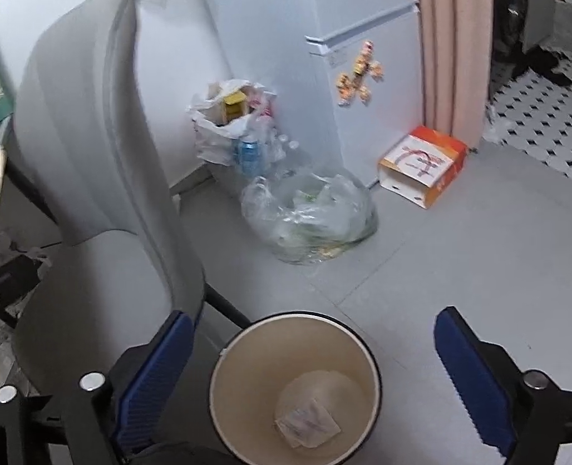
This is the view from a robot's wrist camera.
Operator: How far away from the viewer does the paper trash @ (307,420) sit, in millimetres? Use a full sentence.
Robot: The estimated depth of the paper trash @ (307,420) from the camera is 588mm.
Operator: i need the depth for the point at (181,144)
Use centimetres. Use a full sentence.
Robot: The point at (181,144) appears at a camera distance of 128.3cm.
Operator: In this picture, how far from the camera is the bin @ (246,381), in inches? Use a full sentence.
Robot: The z-distance from the camera to the bin @ (246,381) is 21.3in.
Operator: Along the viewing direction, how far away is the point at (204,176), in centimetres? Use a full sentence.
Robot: In this image, the depth of the point at (204,176) is roughly 142.3cm.
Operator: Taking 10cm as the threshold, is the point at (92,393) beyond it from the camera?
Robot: no
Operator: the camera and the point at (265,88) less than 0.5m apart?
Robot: no
